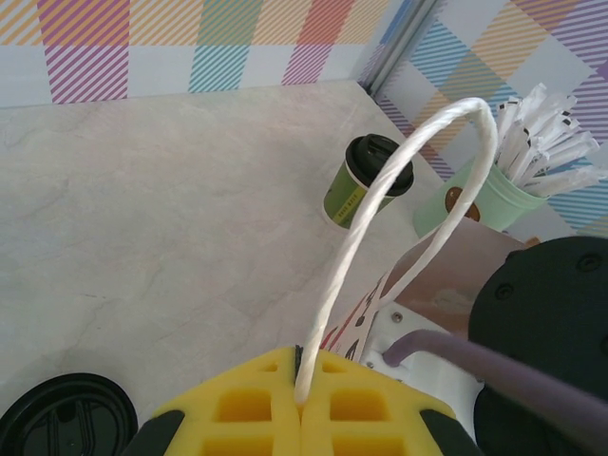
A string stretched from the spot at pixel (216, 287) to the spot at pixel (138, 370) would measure 10.8 centimeters.
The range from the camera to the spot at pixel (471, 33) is 64.9 centimeters.
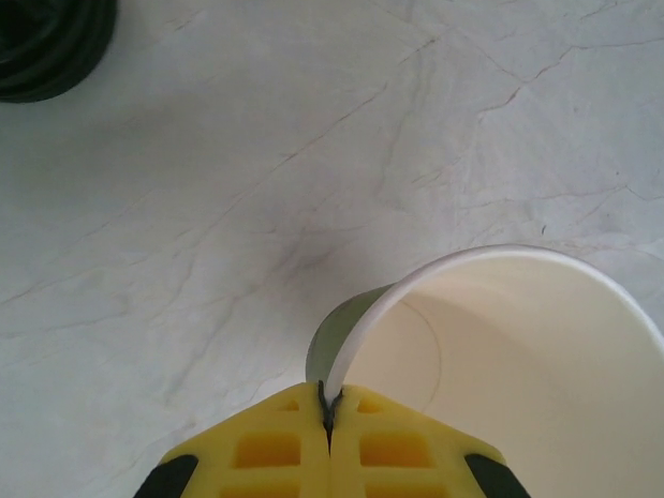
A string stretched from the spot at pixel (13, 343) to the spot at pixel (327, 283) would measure 15.5 centimeters.
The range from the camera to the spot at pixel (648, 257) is 25.6 centimeters.
